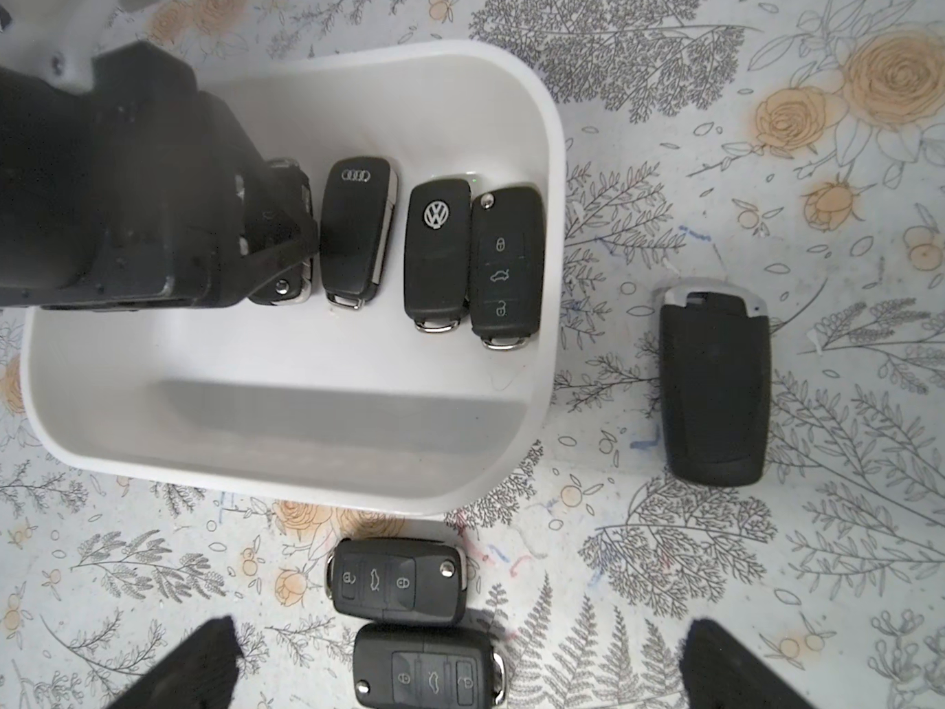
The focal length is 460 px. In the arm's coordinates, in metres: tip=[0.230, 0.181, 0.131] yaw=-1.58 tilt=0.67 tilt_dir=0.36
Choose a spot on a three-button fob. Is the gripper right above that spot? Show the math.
Three-button fob: pixel (505, 269)
Where the gripper would land: (535, 546)
Offset right in the image ~ -0.007 m
Offset up in the image ~ 0.113 m
Image right, in the arm's axes = (cos(yaw), sin(yaw)) = (cos(-1.58), sin(-1.58)) = (-0.009, -1.000)
Image up, in the arm's axes = (-sin(yaw), cos(yaw)) = (1.000, -0.009)
Move = offset right * image right + offset up * image up = -0.007 * (-0.009, -1.000) + 0.113 * (1.000, -0.009) = (0.113, 0.006) m
Target = tip + move = (0.230, 0.181) + (0.113, 0.006) = (0.343, 0.187) m
Length of the move = sqrt(0.113**2 + 0.006**2) = 0.113 m
Lined up (within 0.02 m)? 0.113 >= 0.02, so no
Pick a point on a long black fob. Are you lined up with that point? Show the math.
Long black fob: pixel (716, 391)
Where the gripper would land: (535, 546)
Offset right in the image ~ 0.074 m
Offset up in the image ~ 0.061 m
Image right, in the arm's axes = (cos(yaw), sin(yaw)) = (cos(-1.58), sin(-1.58)) = (-0.009, -1.000)
Image up, in the arm's axes = (-sin(yaw), cos(yaw)) = (1.000, -0.009)
Move = offset right * image right + offset up * image up = 0.074 * (-0.009, -1.000) + 0.061 * (1.000, -0.009) = (0.060, -0.075) m
Target = tip + move = (0.230, 0.181) + (0.060, -0.075) = (0.290, 0.106) m
Length of the move = sqrt(0.060**2 + (-0.075)**2) = 0.096 m
Lined up (within 0.02 m)? 0.096 >= 0.02, so no
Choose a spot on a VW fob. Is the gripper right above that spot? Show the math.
VW fob: pixel (436, 252)
Where the gripper would land: (535, 546)
Offset right in the image ~ -0.039 m
Offset up in the image ~ 0.125 m
Image right, in the arm's axes = (cos(yaw), sin(yaw)) = (cos(-1.58), sin(-1.58)) = (-0.009, -1.000)
Image up, in the arm's axes = (-sin(yaw), cos(yaw)) = (1.000, -0.009)
Move = offset right * image right + offset up * image up = -0.039 * (-0.009, -1.000) + 0.125 * (1.000, -0.009) = (0.125, 0.038) m
Target = tip + move = (0.230, 0.181) + (0.125, 0.038) = (0.355, 0.219) m
Length of the move = sqrt(0.125**2 + 0.038**2) = 0.131 m
Lined up (within 0.02 m)? 0.131 >= 0.02, so no
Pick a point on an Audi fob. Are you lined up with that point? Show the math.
Audi fob: pixel (358, 230)
Where the gripper would land: (535, 546)
Offset right in the image ~ -0.079 m
Offset up in the image ~ 0.139 m
Image right, in the arm's axes = (cos(yaw), sin(yaw)) = (cos(-1.58), sin(-1.58)) = (-0.009, -1.000)
Image up, in the arm's axes = (-sin(yaw), cos(yaw)) = (1.000, -0.009)
Move = offset right * image right + offset up * image up = -0.079 * (-0.009, -1.000) + 0.139 * (1.000, -0.009) = (0.140, 0.078) m
Target = tip + move = (0.230, 0.181) + (0.140, 0.078) = (0.370, 0.259) m
Length of the move = sqrt(0.140**2 + 0.078**2) = 0.160 m
Lined up (within 0.02 m)? 0.160 >= 0.02, so no
